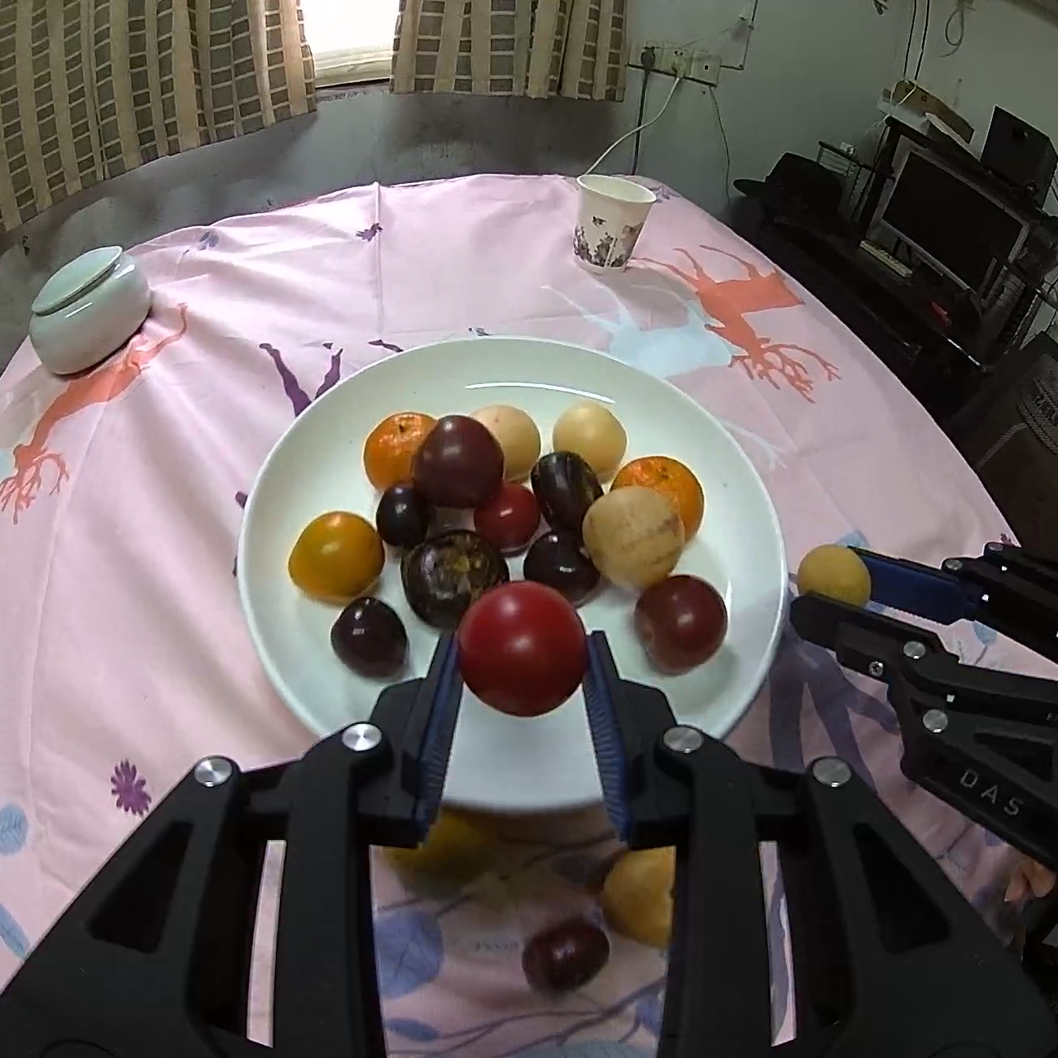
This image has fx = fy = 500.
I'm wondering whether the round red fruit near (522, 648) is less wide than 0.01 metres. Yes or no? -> No
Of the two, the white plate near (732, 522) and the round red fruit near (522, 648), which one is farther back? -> The white plate lies farther out.
